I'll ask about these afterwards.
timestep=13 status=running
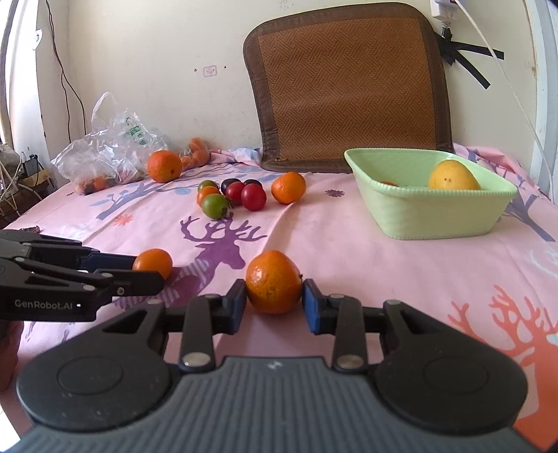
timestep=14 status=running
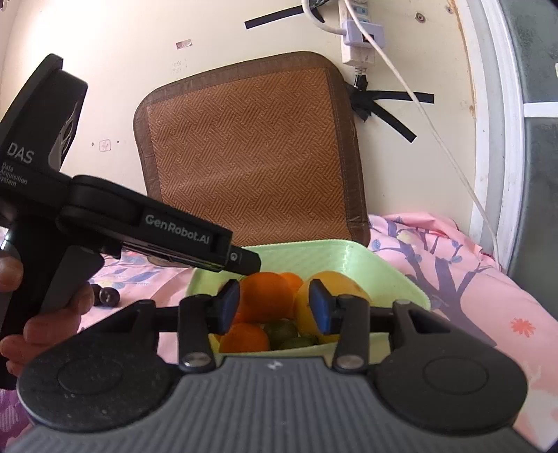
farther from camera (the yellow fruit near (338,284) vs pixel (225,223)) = Pixel (225,223).
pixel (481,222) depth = 38 cm.
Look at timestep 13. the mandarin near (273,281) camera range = 13 cm.
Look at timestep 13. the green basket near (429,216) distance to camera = 19 cm.
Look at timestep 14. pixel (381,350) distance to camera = 12 cm.
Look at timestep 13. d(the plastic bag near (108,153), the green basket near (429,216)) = 61 cm.
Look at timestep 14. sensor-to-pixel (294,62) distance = 36 cm.
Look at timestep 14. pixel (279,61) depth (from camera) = 37 cm.
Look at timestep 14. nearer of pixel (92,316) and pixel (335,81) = Pixel (92,316).
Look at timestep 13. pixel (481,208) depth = 18 cm.
